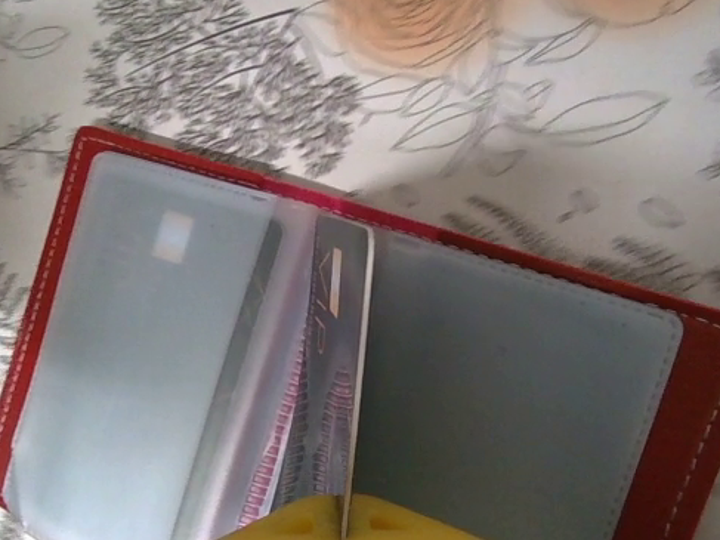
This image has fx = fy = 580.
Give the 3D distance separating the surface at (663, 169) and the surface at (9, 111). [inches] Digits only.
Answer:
7
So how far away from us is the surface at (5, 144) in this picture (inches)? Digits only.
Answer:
7
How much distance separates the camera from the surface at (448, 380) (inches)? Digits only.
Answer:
4
